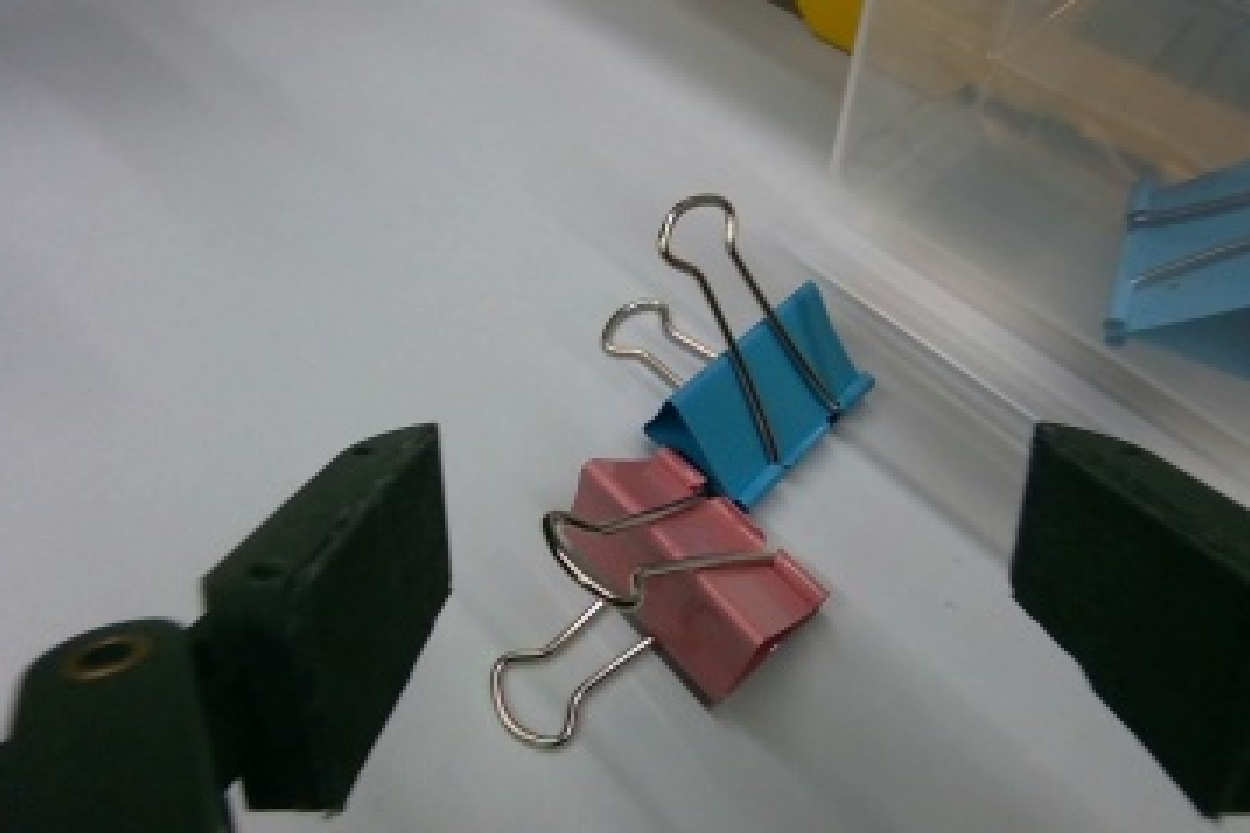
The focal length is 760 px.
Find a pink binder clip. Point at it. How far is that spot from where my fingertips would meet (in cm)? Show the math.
Where the fingertips would meet: pixel (724, 464), depth ≈ 11.2 cm
Pink binder clip: pixel (656, 547), depth ≈ 12.5 cm
Forward = object depth - fingertip depth = 12.5 - 11.2 = 1.3 cm
Right of the fingertips ≈ -1.0 cm
Down from the fingertips ≈ 1.4 cm
Straight-line distance = √(forward² + right² + down²) = √(1.3² + (-1.0)² + 1.4²) = 2.2 cm
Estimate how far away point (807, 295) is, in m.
0.150
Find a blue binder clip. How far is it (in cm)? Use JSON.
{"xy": [1202, 299], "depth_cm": 12.8}
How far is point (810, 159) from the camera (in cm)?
20.5
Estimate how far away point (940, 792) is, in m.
0.121
